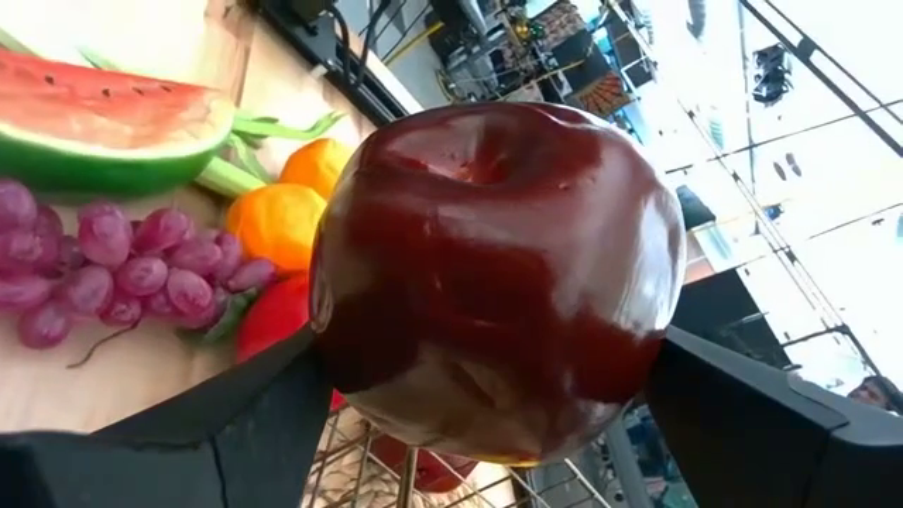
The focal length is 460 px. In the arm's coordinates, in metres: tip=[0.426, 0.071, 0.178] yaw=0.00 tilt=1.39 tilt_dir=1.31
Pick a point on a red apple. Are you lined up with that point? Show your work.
Red apple: pixel (497, 270)
Where the gripper would land, going straight down: below the image
Offset right in the image ≈ -0.033 m
Offset up in the image ≈ -0.020 m, ignoring height (the point only appears above the landing spot because of the viewpoint)
Image right, in the arm's axes = (cos(yaw), sin(yaw)) = (cos(0.00), sin(0.00)) = (1.000, 0.000)
Image up, in the arm's axes = (-sin(yaw), cos(yaw)) = (0.000, 1.000)
Move = offset right × image right + offset up × image up = -0.033 × (1.000, 0.000) + (-0.020) × (0.000, 1.000) = (-0.033, -0.020) m
New position = tip + move = (0.426, 0.071) + (-0.033, -0.020) = (0.393, 0.051) m
Length of the move = √((-0.033)² + (-0.020)²) = 0.039 m
Lined up (within 0.02 m)? 0.039 ≥ 0.02, so no
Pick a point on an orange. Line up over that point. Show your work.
Orange: pixel (274, 213)
Where the gripper would land, going straight down: below the image
Offset right in the image ≈ -0.010 m
Offset up in the image ≈ 0.153 m
Image right, in the arm's axes = (cos(yaw), sin(yaw)) = (cos(0.00), sin(0.00)) = (1.000, 0.000)
Image up, in the arm's axes = (-sin(yaw), cos(yaw)) = (0.000, 1.000)
Move = offset right × image right + offset up × image up = -0.010 × (1.000, 0.000) + 0.153 × (0.000, 1.000) = (-0.010, 0.153) m
New position = tip + move = (0.426, 0.071) + (-0.010, 0.153) = (0.416, 0.224) m
Length of the move = √((-0.010)² + 0.153²) = 0.153 m
Lined up before the move (within 0.02 m)? 0.153 ≥ 0.02, so no
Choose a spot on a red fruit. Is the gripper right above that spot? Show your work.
Red fruit: pixel (438, 480)
Where the gripper would land, going straight down: below the image
Offset right in the image ≈ 0.171 m
Offset up in the image ≈ 0.070 m
Image right, in the arm's axes = (cos(yaw), sin(yaw)) = (cos(0.00), sin(0.00)) = (1.000, 0.000)
Image up, in the arm's axes = (-sin(yaw), cos(yaw)) = (0.000, 1.000)
Move = offset right × image right + offset up × image up = 0.171 × (1.000, 0.000) + 0.070 × (0.000, 1.000) = (0.171, 0.070) m
New position = tip + move = (0.426, 0.071) + (0.171, 0.070) = (0.597, 0.141) m
Length of the move = √(0.171² + 0.070²) = 0.185 m
Lined up (within 0.02 m)? 0.185 ≥ 0.02, so no
